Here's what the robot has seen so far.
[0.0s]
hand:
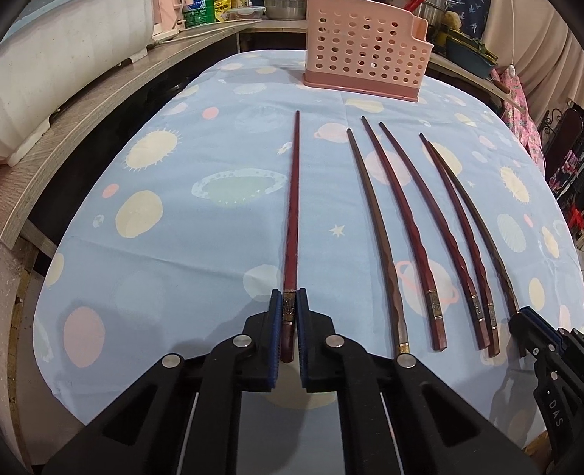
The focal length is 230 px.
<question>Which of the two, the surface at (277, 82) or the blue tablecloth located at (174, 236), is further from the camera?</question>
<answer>The surface at (277, 82).</answer>
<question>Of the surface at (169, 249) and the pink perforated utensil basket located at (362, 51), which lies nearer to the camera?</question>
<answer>The surface at (169, 249).</answer>
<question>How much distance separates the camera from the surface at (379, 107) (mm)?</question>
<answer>249 mm.</answer>
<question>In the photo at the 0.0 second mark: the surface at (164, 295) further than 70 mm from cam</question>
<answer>Yes.</answer>
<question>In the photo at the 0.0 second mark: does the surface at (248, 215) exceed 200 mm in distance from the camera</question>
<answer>No.</answer>
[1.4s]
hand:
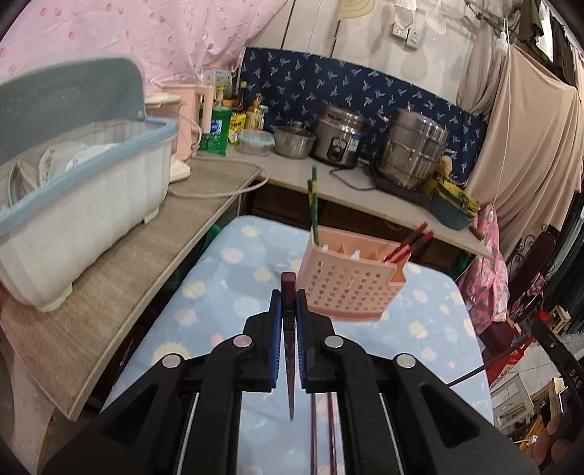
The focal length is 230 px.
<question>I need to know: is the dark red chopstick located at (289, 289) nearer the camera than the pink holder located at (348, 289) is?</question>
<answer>Yes.</answer>
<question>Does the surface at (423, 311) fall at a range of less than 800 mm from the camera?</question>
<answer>Yes.</answer>
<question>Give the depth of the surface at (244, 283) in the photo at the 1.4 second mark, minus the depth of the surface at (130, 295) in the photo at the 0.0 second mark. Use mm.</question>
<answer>300 mm.</answer>
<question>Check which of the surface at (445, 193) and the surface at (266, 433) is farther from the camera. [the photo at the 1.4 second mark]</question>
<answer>The surface at (445, 193).</answer>
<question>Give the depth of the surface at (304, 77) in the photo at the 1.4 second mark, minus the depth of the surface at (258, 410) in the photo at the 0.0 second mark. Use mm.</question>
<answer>923 mm.</answer>
